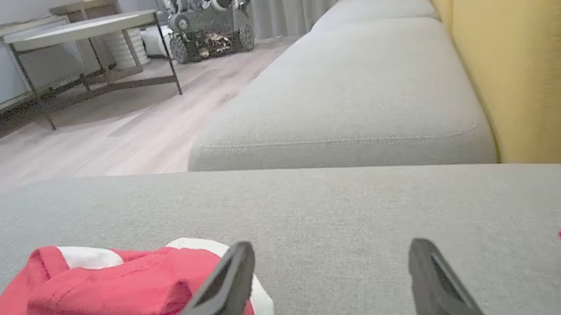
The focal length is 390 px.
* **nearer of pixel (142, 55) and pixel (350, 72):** pixel (350, 72)
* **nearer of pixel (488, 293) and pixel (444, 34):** pixel (488, 293)
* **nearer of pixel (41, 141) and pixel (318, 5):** pixel (41, 141)
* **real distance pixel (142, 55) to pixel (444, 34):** 2.99 metres
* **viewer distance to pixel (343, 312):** 0.26 metres
